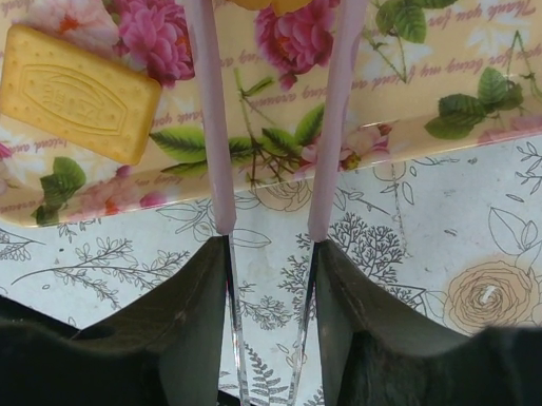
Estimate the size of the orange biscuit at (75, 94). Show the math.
Real span ≈ 5.6 cm
Opposite edges: (3, 64), (150, 126)
Span in the image = √((150 - 3)² + (126 - 64)²) = 160 px
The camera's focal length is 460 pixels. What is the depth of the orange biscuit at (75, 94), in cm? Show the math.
Depth = focal length · real span / span in the image = 460 · 5.6 / 160 = 16.1 cm
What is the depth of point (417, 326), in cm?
7.8
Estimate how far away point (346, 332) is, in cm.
7.4
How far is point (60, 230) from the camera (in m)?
0.201
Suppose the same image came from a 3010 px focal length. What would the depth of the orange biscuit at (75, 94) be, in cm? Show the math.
Depth = focal length · real span / span in the image = 3010 · 5.6 / 160 = 105.3 cm
